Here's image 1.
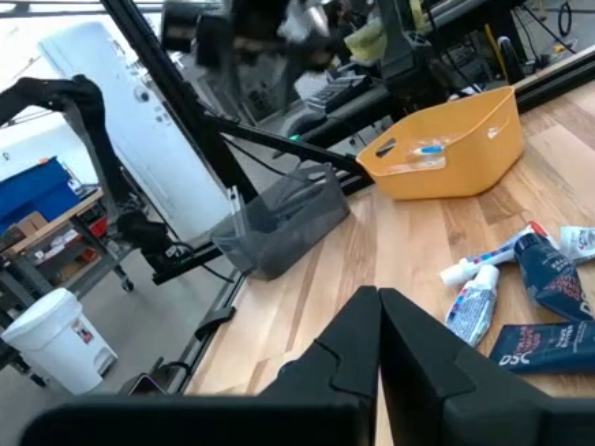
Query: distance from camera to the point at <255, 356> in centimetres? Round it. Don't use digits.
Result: forty-nine centimetres
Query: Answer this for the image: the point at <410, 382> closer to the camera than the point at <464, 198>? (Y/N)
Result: Y
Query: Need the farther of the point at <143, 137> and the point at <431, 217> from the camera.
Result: the point at <143, 137>
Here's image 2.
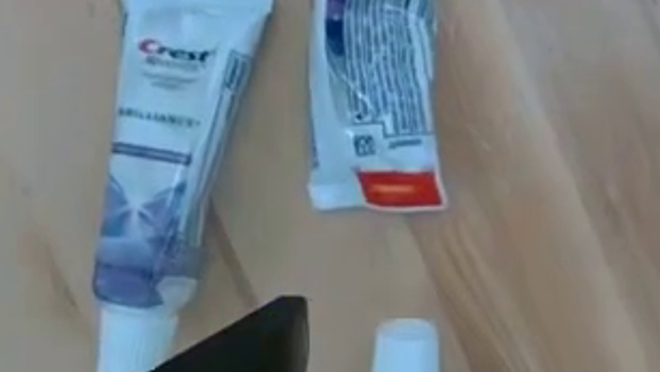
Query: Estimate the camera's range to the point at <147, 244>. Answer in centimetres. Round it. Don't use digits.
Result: sixteen centimetres
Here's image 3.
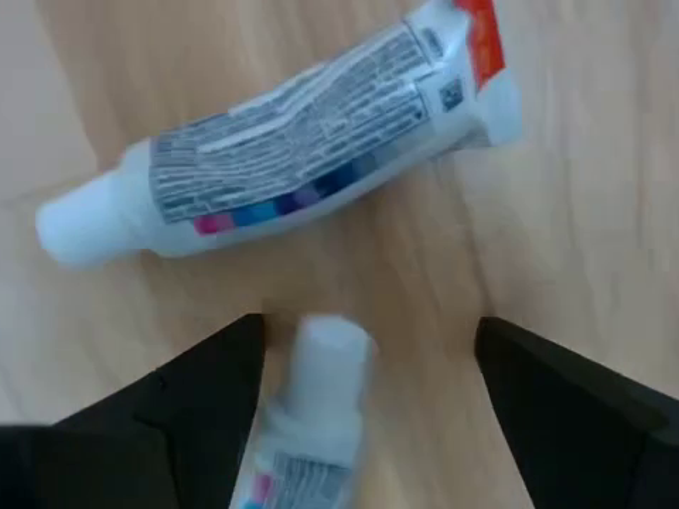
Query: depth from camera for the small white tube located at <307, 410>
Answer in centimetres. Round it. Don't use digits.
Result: ten centimetres
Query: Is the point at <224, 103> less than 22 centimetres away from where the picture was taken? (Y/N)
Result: Y
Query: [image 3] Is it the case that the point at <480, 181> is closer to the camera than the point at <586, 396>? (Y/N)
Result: N
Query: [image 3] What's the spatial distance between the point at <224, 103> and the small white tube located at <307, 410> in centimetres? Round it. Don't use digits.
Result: seven centimetres
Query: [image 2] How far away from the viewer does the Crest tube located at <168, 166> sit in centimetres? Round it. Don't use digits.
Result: seventeen centimetres
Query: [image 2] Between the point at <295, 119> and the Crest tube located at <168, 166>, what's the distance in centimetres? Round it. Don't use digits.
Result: three centimetres
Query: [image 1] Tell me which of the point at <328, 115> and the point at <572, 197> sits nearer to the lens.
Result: the point at <572, 197>
